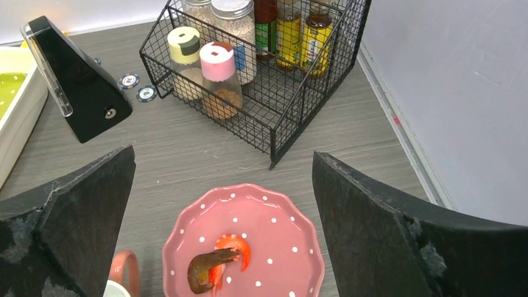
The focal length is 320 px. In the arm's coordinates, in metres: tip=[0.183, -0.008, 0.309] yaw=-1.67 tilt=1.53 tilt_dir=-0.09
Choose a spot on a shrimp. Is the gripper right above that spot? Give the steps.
Shrimp: at (220, 261)
Spot straight below the gripper: (258, 282)
Gap right in the image ≈ -0.043 m
Gap up in the image ≈ 0.019 m
Image right, in the arm's axes = (cos(yaw), sin(yaw)) = (cos(-1.67), sin(-1.67)) = (-0.099, -0.995)
Image up, in the arm's axes = (-sin(yaw), cos(yaw)) = (0.995, -0.099)
Move = gap right × image right + gap up × image up = -0.043 × (-0.099, -0.995) + 0.019 × (0.995, -0.099) = (0.023, 0.041) m
Target = tip + move = (0.183, -0.008) + (0.023, 0.041) = (0.206, 0.033) m
Length of the move = √(0.023² + 0.041²) = 0.047 m
Lined up (within 0.02 m)? 0.047 ≥ 0.02, so no
